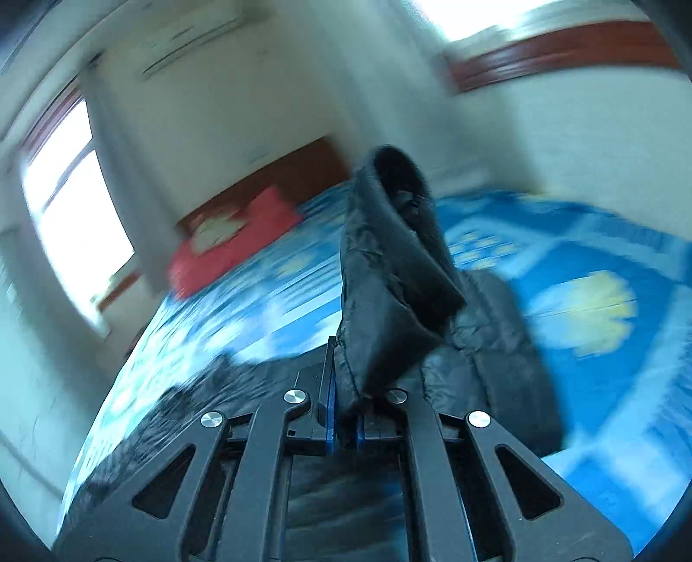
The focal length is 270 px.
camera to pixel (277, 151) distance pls roughly 1581 mm
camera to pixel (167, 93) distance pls roughly 1244 mm
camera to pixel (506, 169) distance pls roughly 472 mm
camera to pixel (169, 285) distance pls roughly 1531 mm
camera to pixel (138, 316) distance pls roughly 1593 mm
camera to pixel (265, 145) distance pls roughly 1550 mm
